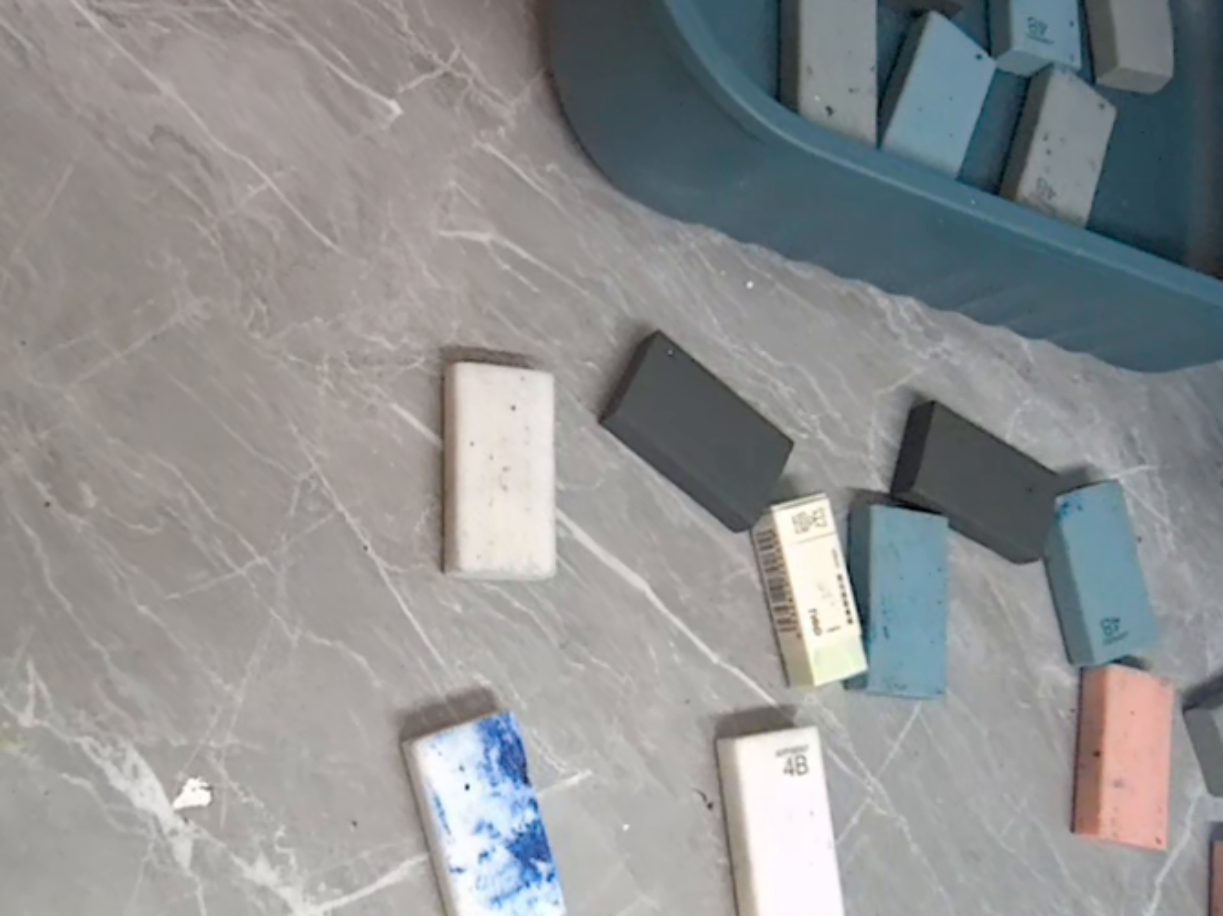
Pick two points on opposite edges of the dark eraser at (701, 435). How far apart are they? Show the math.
True span ≈ 4.7 cm
Opposite edges: (625, 373), (776, 496)
Span in pixels = √((776 − 625)² + (496 − 373)²) = 195 px
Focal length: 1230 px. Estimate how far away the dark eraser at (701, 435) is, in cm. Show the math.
Distance = focal length × true span / span in pixels = 1230 × 4.7 / 195 = 29.6 cm
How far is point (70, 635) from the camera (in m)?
0.247
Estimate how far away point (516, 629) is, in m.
0.282
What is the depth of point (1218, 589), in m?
0.363
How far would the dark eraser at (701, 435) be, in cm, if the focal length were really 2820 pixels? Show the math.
Distance = focal length × true span / span in pixels = 2820 × 4.7 / 195 = 68.0 cm
